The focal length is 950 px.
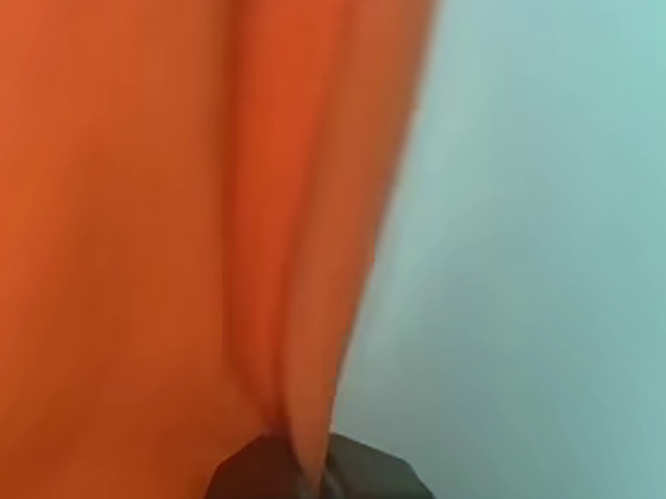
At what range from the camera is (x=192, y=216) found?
91 millimetres

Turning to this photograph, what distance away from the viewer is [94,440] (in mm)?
88

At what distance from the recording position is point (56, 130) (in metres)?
0.092

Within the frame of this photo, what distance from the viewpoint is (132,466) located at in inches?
3.43

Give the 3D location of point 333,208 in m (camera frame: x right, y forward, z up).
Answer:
(0.000, 0.089, 0.004)

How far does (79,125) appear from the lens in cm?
9.2

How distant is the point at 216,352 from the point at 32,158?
0.026 meters

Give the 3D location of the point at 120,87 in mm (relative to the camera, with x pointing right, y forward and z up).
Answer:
(-20, 92, 16)

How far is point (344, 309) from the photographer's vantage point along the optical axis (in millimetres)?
89

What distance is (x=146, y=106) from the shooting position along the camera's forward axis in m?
0.092

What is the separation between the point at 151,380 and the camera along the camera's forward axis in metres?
0.089

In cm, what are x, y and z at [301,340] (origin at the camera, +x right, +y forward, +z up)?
(-0.3, 8.6, -0.8)

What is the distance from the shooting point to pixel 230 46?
0.092 meters
